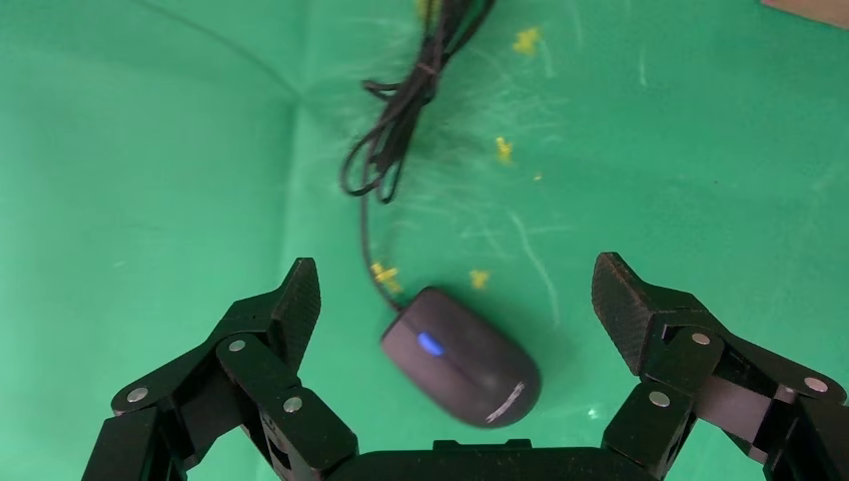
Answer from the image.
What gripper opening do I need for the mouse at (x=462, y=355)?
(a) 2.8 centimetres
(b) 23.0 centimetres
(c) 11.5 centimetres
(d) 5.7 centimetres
(d)
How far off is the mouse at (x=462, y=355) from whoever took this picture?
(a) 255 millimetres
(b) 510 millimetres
(a)
